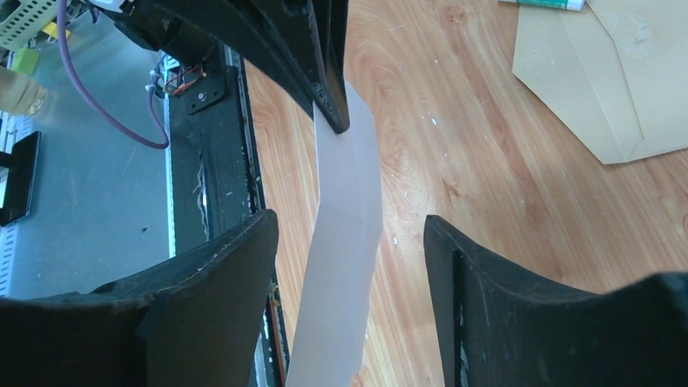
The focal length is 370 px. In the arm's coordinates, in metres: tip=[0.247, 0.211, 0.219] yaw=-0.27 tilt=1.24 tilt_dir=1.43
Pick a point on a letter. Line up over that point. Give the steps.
Letter: at (343, 232)
Where the gripper would land: (441, 268)
Gap right in the picture ≈ -0.014 m
Gap up in the picture ≈ 0.001 m
Picture right, in the arm's axes = (cos(yaw), sin(yaw)) = (cos(-0.27), sin(-0.27)) = (0.964, -0.267)
Picture up, in the arm's axes = (-sin(yaw), cos(yaw)) = (0.267, 0.964)
Move = gap right × picture right + gap up × picture up = -0.014 × (0.964, -0.267) + 0.001 × (0.267, 0.964) = (-0.013, 0.005) m
Goal = tip + move = (0.247, 0.211) + (-0.013, 0.005) = (0.234, 0.216) m
Length of the move = √((-0.013)² + 0.005²) = 0.014 m
Lined up before moving (within 0.02 m)? 0.014 < 0.02, so yes
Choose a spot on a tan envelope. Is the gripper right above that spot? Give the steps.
Tan envelope: at (625, 67)
Where the gripper would land: (441, 268)
Gap right in the picture ≈ 0.172 m
Gap up in the picture ≈ 0.162 m
Picture right, in the arm's axes = (cos(yaw), sin(yaw)) = (cos(-0.27), sin(-0.27)) = (0.964, -0.267)
Picture up, in the arm's axes = (-sin(yaw), cos(yaw)) = (0.267, 0.964)
Move = gap right × picture right + gap up × picture up = 0.172 × (0.964, -0.267) + 0.162 × (0.267, 0.964) = (0.209, 0.110) m
Goal = tip + move = (0.247, 0.211) + (0.209, 0.110) = (0.456, 0.321) m
Length of the move = √(0.209² + 0.110²) = 0.236 m
Lined up (within 0.02 m)? 0.236 ≥ 0.02, so no
